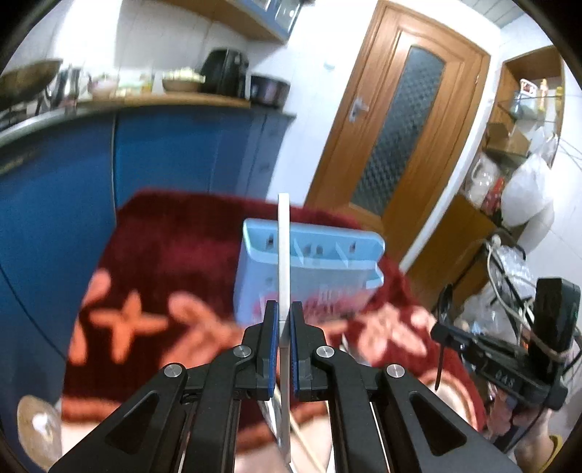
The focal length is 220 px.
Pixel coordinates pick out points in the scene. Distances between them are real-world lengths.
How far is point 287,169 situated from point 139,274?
4.701 feet

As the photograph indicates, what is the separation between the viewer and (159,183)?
1.989 ft

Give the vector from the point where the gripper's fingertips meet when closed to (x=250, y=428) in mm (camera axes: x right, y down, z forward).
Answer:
(-34, 133, 30)

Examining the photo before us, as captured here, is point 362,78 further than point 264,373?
Yes

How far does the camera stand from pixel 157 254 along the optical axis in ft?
0.966

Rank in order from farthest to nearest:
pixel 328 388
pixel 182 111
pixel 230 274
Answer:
pixel 182 111
pixel 230 274
pixel 328 388

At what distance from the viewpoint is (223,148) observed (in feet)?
2.789

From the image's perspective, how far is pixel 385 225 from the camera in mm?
1493

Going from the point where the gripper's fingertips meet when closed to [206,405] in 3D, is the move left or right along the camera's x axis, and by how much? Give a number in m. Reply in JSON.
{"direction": "left", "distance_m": 0.024}

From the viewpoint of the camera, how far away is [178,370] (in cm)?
6.6

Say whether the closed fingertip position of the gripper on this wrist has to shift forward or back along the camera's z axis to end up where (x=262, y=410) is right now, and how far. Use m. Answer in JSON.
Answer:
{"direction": "forward", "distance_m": 0.046}

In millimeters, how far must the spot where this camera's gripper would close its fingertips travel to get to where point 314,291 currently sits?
113

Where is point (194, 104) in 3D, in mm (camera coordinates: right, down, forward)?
(-274, -434, 533)

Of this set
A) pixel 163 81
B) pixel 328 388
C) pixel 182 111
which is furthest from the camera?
pixel 163 81

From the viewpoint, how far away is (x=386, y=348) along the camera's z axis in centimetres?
28.0

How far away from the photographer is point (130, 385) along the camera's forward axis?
0.485 ft

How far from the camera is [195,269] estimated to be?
0.300 meters

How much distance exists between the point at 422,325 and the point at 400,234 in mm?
1303

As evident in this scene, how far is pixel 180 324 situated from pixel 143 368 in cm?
7.0

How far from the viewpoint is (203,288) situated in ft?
0.942

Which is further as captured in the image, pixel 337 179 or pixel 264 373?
pixel 337 179

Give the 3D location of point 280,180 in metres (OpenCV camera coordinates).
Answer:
(-0.040, -0.503, 1.599)

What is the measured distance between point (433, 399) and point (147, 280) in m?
0.314

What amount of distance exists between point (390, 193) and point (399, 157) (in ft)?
0.855

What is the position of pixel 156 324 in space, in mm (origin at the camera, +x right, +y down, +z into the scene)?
(-145, 84, 213)

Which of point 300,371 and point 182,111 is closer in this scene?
point 300,371

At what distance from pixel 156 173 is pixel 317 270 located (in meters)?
0.605
